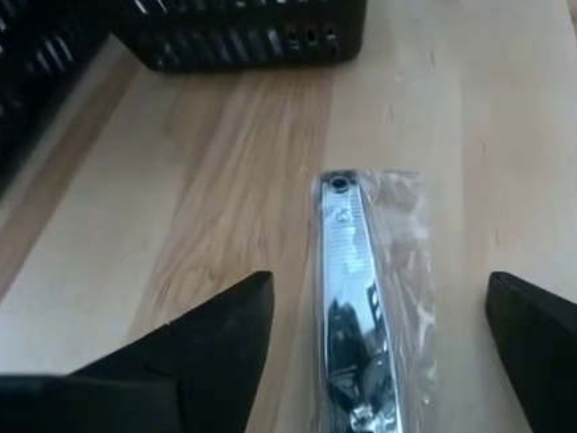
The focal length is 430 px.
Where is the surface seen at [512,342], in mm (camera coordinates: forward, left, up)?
(79, -44, -25)

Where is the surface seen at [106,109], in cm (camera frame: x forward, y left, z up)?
(16.0, 6.3, 3.8)

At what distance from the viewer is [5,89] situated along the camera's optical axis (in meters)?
0.165

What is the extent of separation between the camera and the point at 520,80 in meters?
0.122

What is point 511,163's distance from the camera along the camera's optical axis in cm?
10.8

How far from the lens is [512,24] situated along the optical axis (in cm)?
13.4

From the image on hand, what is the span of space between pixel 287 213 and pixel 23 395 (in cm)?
8.7

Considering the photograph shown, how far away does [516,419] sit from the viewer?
79mm

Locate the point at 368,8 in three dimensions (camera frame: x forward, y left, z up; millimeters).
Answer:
(156, -30, 77)

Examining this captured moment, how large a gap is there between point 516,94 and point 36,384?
13.0cm

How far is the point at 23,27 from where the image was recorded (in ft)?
0.564

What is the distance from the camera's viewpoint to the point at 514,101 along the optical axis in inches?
4.65

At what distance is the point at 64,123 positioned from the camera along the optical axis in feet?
0.529

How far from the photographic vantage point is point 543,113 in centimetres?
11.3
